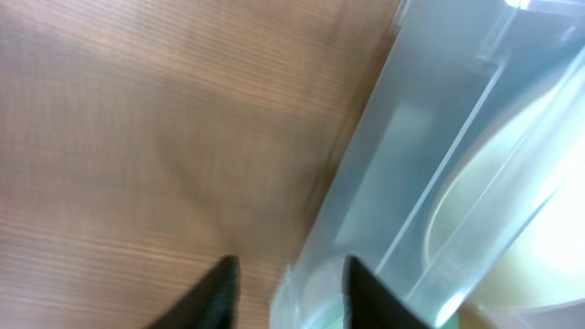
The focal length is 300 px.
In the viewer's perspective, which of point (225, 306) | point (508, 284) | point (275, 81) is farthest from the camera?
point (508, 284)

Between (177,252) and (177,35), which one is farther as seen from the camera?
(177,252)

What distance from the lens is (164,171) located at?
200 millimetres

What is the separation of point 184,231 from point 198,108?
0.099 metres

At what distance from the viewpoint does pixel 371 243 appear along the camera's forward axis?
24.9 centimetres

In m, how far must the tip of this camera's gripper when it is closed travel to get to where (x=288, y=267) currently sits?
0.176

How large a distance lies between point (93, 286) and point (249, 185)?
156mm

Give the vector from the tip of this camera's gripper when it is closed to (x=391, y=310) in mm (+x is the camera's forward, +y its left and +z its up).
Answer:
(-34, -21, 4)

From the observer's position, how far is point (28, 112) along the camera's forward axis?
0.170m

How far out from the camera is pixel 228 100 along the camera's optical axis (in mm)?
184

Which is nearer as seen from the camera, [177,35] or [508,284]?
[177,35]

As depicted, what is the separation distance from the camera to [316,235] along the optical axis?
0.249 meters

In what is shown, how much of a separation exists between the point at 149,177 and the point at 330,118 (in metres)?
0.129

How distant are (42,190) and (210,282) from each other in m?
0.188

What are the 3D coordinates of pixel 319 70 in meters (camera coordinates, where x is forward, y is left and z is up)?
(0.184, -0.016, 0.059)

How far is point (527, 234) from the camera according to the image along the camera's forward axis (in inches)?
8.61

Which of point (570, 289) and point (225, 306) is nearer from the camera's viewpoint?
point (225, 306)

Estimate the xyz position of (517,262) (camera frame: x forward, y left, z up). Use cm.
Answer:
(22.4, -17.1, -7.5)

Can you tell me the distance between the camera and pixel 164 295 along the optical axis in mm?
256

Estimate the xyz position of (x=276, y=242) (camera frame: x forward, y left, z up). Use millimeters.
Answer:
(246, 14, -64)

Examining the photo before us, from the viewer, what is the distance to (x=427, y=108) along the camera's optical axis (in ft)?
0.654

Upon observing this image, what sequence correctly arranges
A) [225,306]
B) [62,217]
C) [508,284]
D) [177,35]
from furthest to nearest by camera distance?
[508,284] → [62,217] → [177,35] → [225,306]

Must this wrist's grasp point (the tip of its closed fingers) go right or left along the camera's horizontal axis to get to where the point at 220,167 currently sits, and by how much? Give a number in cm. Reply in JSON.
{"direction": "left", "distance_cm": 4.9}

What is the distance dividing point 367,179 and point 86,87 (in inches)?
7.60

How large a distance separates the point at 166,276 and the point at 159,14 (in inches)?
7.77

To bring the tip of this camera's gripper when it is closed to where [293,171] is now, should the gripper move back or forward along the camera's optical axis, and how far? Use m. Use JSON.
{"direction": "forward", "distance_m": 0.121}

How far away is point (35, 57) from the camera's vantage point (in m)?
0.157
